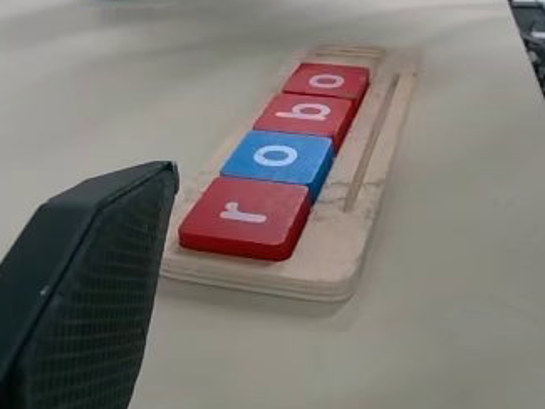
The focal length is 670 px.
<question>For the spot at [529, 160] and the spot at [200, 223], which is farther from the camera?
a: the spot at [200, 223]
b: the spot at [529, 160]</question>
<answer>b: the spot at [529, 160]</answer>
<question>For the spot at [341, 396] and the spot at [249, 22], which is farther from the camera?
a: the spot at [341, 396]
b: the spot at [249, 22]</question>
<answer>b: the spot at [249, 22]</answer>
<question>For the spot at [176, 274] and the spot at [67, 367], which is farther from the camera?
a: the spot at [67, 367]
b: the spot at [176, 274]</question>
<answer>b: the spot at [176, 274]</answer>
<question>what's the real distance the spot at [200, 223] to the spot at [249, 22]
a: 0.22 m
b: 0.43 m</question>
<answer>a: 0.22 m</answer>
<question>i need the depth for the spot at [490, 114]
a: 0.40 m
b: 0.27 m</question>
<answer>b: 0.27 m</answer>
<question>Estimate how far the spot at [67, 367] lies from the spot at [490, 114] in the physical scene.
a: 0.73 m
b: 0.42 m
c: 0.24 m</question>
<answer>c: 0.24 m</answer>
